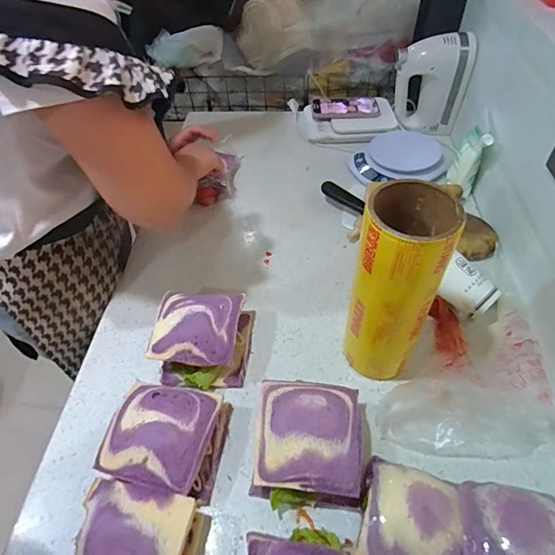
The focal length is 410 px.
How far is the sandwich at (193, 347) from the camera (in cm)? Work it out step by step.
Edges: (149, 341), (251, 341)
True size: about 13.8 cm
Size in pixels = 251 - 149 = 102 px
Depth = focal length * true size / size in pixels = 410 * 13.8 / 102 = 55.5 cm
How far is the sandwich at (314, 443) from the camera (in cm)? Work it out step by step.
Edges: (319, 383), (319, 501)
True size: about 13.3 cm
Size in pixels = 501 - 383 = 118 px
Depth = focal length * true size / size in pixels = 410 * 13.3 / 118 = 46.2 cm
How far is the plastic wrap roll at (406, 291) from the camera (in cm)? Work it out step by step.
Edges: (420, 180), (383, 380)
True size: about 23.1 cm
Size in pixels = sqrt((420 - 383)^2 + (380 - 180)^2) = 203 px
Depth = focal length * true size / size in pixels = 410 * 23.1 / 203 = 46.7 cm
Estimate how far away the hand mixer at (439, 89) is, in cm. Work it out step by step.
Edges: (437, 35), (437, 135)
True size: about 20.8 cm
Size in pixels = 135 - 35 = 100 px
Depth = focal length * true size / size in pixels = 410 * 20.8 / 100 = 85.3 cm
